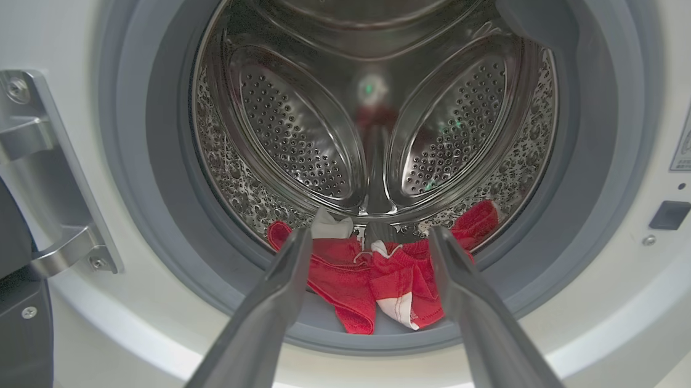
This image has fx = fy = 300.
Prompt: depth from camera for the point at x=544, y=286
(A) 21.3 cm (B) 11.1 cm (C) 40.9 cm
Response: (A) 21.3 cm

Prompt: Tell me the distance from the viewpoint to the point at x=143, y=316.
(A) 23.1 cm (B) 48.4 cm
Response: (A) 23.1 cm

Prompt: From where the camera stands, is the point at x=339, y=321 or the point at x=153, y=289 closer?
(A) the point at x=153, y=289 (B) the point at x=339, y=321
Response: (A) the point at x=153, y=289

Prompt: Between the point at x=98, y=369 and the point at x=633, y=278, which is at greater depth?
(A) the point at x=98, y=369 (B) the point at x=633, y=278
Response: (A) the point at x=98, y=369

Prompt: Give me the range from the camera to the point at x=614, y=293.
(A) 11.4 cm (B) 39.5 cm (C) 6.1 cm (D) 21.2 cm
Response: (D) 21.2 cm

Prompt: How far are the point at x=143, y=316 and the point at x=614, y=293 from each other?
(A) 66.6 cm (B) 36.2 cm
Response: (B) 36.2 cm

Prompt: Roughly how far is the point at x=153, y=289 from the point at x=339, y=321 in the actual scene?
(A) 14.7 cm (B) 29.6 cm (C) 7.3 cm
Response: (A) 14.7 cm

